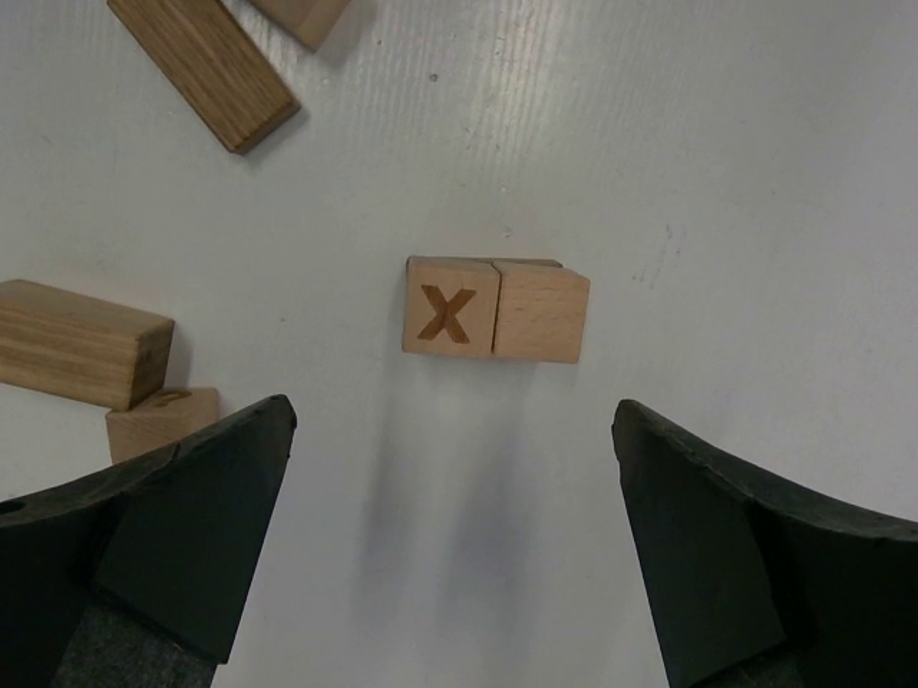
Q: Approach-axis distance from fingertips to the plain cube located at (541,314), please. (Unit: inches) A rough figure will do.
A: Looking down the gripper's axis, the fingertips are behind the plain cube located at (541,314) by 2 in.
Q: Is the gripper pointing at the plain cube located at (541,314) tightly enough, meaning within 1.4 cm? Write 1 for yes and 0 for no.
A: 0
